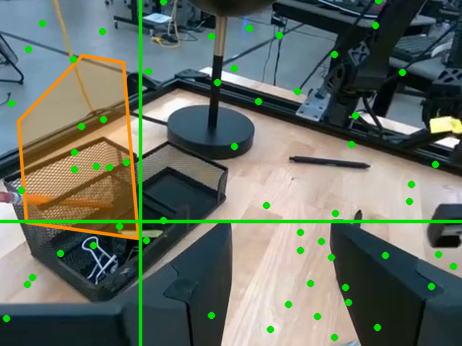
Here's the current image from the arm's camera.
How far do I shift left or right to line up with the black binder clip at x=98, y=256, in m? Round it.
Looks like 0.16 m to the left.
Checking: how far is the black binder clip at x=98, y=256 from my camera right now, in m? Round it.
The depth is 0.31 m.
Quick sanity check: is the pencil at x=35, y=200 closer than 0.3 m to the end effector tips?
yes
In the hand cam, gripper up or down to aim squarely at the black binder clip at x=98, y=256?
Go down.
